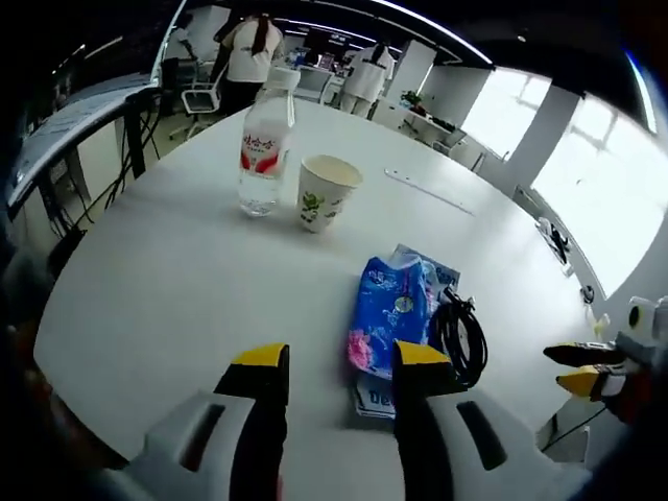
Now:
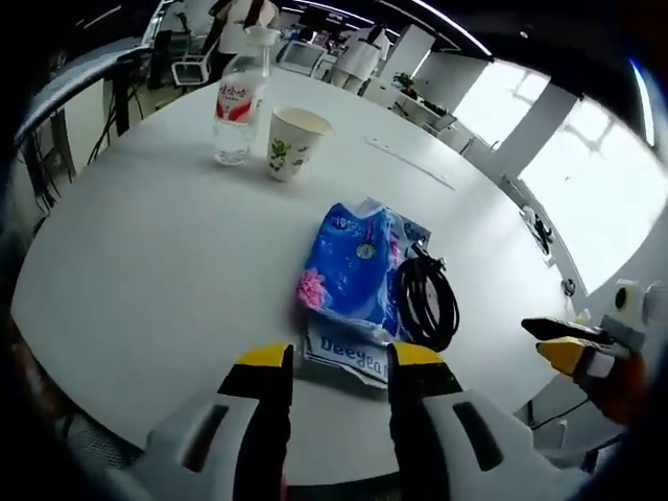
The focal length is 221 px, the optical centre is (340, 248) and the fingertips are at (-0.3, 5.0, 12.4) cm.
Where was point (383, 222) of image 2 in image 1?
[419, 276]
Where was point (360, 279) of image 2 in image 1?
[400, 332]
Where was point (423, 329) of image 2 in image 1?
[455, 369]
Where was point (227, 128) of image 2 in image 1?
[253, 180]
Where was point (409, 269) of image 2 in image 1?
[443, 316]
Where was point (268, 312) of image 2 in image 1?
[315, 369]
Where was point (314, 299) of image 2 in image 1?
[363, 360]
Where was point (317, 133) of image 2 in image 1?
[350, 186]
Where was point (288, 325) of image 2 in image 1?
[336, 381]
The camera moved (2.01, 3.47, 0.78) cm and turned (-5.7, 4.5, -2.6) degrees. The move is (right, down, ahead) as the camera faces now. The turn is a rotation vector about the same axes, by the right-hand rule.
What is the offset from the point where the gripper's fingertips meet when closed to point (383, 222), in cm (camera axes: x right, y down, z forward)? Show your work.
In image 1: (419, 276)
Lens distortion: small
Corrected for the turn = (419, 276) rotated by (5.7, -4.5, 2.6) degrees = (399, 257)
Parallax in y = 257 - 222 = 35 px
Pixels from centre = 257 - 248 = 9 px
Depth = (focal length × move down - pixels from centre × move ahead) / parallax = (221 × 3.47 - 9 × 0.78) / 35 = (766.87 - 7.02) / 35 = 759.85 / 35 = 21.7 cm
Right of the camera = (x - centre x) × depth / focal length = (383 - 340) × 21.7 / 221 = 4.2 cm
Down from the camera = (y - centre y) × depth / focal length = (222 - 248) × 21.7 / 221 = -2.6 cm
Offset = (right, down, depth) - fingertips = (4.2, -2.6, 21.7) - (-0.3, 5.0, 12.4) = (4.5, -7.6, 9.3) cm
Is that point where the fingertips would close? no
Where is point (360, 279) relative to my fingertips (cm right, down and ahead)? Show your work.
In image 1: (400, 332)
Lens distortion: too large to triangulate
Depth ≈ 18.8 cm
Right of the camera = (x - centre x) × depth / focal length = (360 - 340) × 18.8 / 221 = 1.7 cm
Down from the camera = (y - centre y) × depth / focal length = (279 - 248) × 18.8 / 221 = 2.6 cm
Offset = (right, down, depth) - fingertips = (1.7, 2.6, 18.8) - (-0.3, 5.0, 12.4) = (2.0, -2.4, 6.4) cm
Is that point where the fingertips would close? no
